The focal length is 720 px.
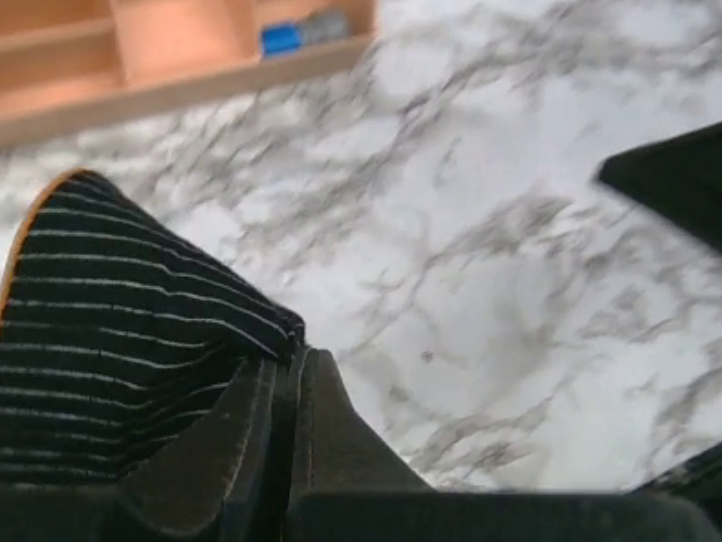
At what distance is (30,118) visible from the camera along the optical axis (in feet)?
1.230

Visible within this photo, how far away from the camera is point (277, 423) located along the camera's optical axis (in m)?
0.100

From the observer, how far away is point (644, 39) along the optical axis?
2.003ft

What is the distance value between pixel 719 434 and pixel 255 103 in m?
0.419

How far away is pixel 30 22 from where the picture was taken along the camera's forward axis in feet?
1.265

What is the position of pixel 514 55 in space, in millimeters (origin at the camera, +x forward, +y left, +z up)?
(554, -116, 164)

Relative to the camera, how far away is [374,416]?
0.450 meters

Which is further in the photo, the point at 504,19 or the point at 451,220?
the point at 504,19

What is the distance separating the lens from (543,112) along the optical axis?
1.813 ft

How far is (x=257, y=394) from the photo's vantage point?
11.0 cm

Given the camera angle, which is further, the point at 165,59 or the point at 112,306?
the point at 165,59

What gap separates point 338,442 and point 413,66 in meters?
0.459

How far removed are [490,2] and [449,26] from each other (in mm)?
46

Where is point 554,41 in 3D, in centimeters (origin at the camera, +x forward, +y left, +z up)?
(57.3, -15.2, 18.1)

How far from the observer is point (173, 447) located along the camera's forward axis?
0.293 ft

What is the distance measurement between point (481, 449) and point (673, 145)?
0.248m

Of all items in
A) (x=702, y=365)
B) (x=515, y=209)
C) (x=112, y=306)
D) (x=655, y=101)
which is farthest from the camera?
(x=655, y=101)

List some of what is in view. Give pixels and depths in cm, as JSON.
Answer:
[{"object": "striped cloth", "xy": [110, 339], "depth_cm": 14.8}]
